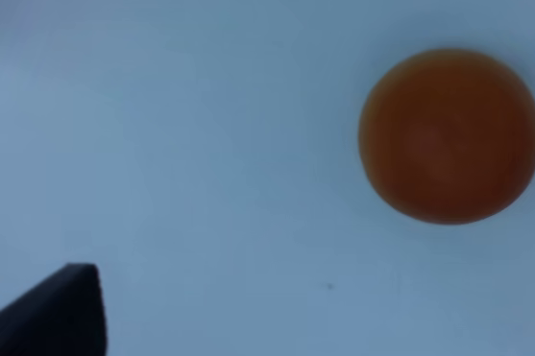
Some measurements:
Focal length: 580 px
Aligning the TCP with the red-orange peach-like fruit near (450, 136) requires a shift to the right.
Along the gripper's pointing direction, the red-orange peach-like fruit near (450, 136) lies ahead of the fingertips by 96 millimeters.
